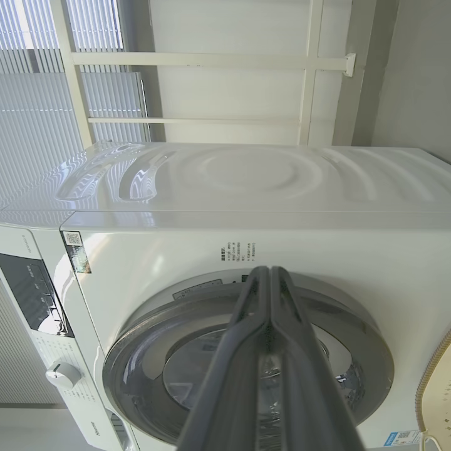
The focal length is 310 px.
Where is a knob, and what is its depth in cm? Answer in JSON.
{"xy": [64, 374], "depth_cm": 50.2}
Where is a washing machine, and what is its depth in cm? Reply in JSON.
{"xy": [128, 243], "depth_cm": 37.9}
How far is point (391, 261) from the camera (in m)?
0.409
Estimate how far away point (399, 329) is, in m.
0.476
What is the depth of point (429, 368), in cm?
50.5
